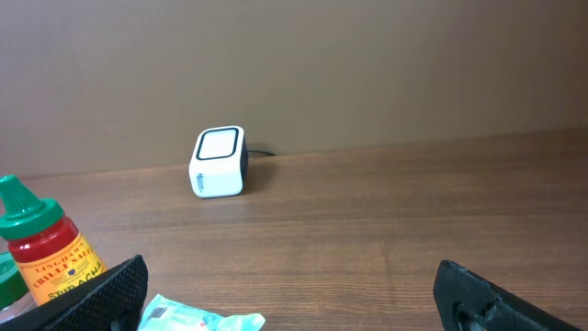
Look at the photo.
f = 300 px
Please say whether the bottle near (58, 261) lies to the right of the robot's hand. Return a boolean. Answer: False
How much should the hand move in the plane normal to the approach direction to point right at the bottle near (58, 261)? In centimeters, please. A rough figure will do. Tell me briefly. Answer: Shift 19 centimetres left and 10 centimetres down.
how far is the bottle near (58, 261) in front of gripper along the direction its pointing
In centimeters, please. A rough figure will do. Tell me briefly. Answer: It's 11 centimetres.
